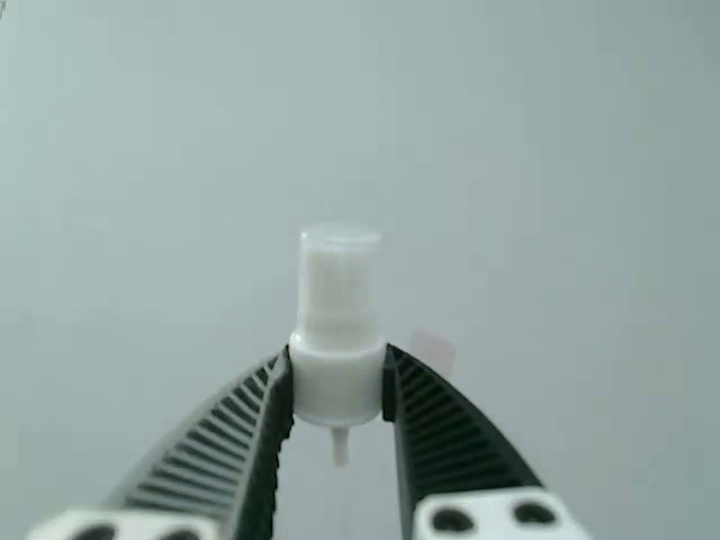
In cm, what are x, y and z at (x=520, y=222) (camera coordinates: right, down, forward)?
(17.1, -5.4, 53.5)

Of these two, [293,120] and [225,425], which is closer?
[225,425]

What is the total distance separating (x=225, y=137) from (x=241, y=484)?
1.566 feet

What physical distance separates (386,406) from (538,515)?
0.180ft

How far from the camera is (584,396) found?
21.70 inches

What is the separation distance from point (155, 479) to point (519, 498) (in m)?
0.06

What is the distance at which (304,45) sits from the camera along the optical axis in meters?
0.51

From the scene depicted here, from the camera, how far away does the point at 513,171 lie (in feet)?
1.74

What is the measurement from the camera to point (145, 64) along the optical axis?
50.7cm

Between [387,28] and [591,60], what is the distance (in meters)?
0.21

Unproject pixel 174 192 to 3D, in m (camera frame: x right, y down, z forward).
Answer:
(-0.184, -0.081, 0.513)

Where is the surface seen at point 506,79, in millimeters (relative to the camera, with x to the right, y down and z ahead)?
(152, -197, 519)

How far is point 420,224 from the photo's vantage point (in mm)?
531

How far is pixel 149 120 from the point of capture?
509 mm

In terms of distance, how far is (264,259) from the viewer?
52.3 cm

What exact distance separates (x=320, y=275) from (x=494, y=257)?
44.9cm

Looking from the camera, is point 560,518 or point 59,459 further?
point 59,459

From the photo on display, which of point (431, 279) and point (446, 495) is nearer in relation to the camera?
point (446, 495)

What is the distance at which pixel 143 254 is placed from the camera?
51.8 cm

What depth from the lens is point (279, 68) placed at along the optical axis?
1.680 feet

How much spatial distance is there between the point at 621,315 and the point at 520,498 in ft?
1.77
